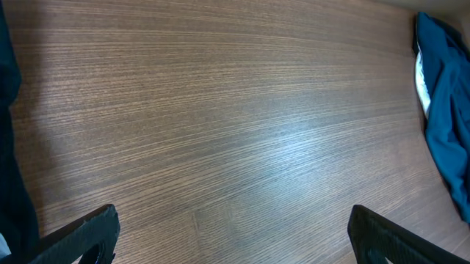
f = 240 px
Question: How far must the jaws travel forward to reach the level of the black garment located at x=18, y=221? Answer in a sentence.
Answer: Along the tool axis, the black garment located at x=18, y=221 sits beyond the tool tip by 41 millimetres.

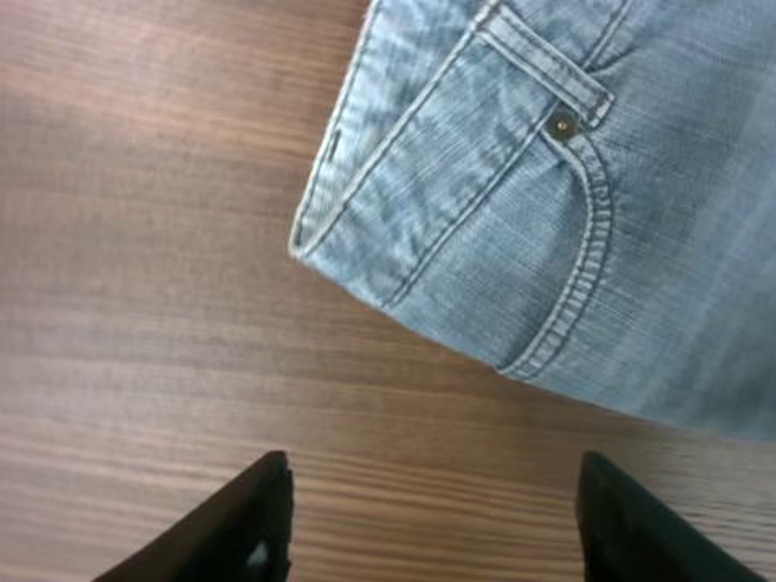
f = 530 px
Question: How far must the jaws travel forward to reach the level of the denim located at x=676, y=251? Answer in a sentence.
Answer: Along the tool axis, the denim located at x=676, y=251 sits beyond the tool tip by 122 millimetres.

